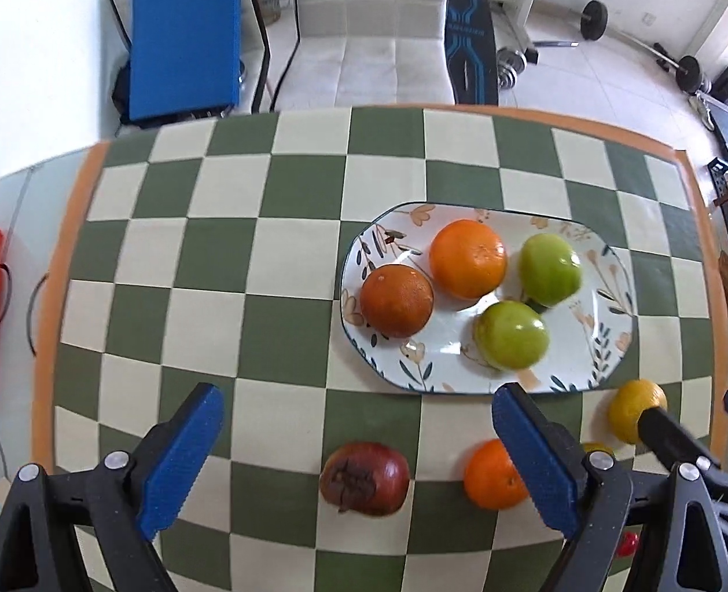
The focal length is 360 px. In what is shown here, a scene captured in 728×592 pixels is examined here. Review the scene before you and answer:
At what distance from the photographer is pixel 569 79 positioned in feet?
4.25

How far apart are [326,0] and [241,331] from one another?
0.88 m

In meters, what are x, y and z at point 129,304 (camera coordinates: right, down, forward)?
(-0.239, 0.011, 0.306)

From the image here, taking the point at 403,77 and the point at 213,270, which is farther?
the point at 403,77

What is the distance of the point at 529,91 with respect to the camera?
126.0 centimetres

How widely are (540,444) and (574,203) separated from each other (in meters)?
0.34

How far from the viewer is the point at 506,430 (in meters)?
0.10

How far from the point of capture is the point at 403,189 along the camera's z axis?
0.33m

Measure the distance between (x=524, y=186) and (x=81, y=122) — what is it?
0.96 metres

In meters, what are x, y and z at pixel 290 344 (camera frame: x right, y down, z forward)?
(-0.062, 0.042, 0.298)

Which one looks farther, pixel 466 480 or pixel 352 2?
pixel 352 2

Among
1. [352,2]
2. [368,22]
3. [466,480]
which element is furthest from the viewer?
[368,22]

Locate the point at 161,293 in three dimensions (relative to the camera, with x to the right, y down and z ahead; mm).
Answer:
(-199, -1, 309)

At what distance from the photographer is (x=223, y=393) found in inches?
11.32

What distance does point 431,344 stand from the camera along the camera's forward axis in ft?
0.95

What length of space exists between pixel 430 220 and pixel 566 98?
5.085ft

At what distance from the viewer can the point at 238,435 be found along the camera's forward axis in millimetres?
279

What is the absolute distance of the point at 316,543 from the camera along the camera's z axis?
10.07 inches

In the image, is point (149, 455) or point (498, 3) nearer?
point (149, 455)

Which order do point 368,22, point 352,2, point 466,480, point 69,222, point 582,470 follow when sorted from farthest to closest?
point 368,22 → point 352,2 → point 69,222 → point 466,480 → point 582,470

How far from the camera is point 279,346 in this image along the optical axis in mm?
297

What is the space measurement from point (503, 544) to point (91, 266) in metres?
0.52
